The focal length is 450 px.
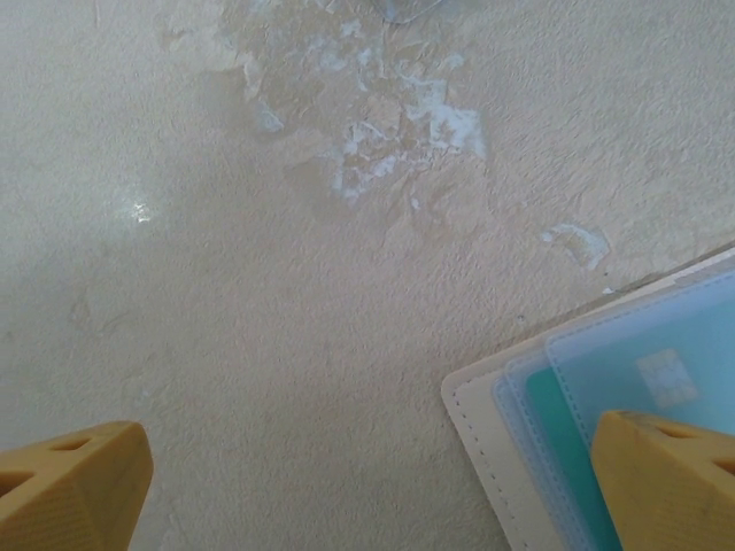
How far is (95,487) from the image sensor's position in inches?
3.07

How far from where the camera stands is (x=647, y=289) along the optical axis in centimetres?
10.2

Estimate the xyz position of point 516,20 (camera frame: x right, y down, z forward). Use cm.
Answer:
(4.0, -6.6, 11.7)

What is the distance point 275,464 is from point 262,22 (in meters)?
0.128

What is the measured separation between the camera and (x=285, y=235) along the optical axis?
125mm

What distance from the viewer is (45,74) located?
15.4 cm

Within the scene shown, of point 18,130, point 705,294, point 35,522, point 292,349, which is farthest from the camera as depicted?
point 18,130

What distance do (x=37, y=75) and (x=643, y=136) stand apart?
0.191 m

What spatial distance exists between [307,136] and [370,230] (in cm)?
3.4

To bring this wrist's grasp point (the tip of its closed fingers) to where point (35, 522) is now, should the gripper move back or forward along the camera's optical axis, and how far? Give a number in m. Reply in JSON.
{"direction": "back", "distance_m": 0.029}

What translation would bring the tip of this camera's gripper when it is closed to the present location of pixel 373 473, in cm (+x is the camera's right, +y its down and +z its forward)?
(0.2, 1.6, 1.8)

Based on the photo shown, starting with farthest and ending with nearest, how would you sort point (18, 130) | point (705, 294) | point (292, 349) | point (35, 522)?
point (18, 130) → point (292, 349) → point (705, 294) → point (35, 522)

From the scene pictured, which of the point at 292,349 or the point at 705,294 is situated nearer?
the point at 705,294

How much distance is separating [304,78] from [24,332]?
12.0 cm

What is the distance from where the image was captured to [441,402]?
11.0cm

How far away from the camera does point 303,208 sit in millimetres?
125

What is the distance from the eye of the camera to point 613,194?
0.348 ft

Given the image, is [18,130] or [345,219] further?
[18,130]

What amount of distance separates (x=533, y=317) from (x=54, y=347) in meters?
0.143

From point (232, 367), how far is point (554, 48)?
0.394 feet

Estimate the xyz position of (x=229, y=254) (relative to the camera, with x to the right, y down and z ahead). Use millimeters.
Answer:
(-38, -5, 129)

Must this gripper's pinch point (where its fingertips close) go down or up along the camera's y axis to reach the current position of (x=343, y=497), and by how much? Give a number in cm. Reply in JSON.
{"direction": "down", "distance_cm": 2.3}

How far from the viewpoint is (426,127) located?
119 mm

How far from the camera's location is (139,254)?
13.6cm

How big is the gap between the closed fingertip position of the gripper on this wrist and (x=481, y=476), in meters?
0.032

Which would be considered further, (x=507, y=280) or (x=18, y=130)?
(x=18, y=130)

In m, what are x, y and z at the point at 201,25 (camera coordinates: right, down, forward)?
(-0.051, -0.078, 0.141)
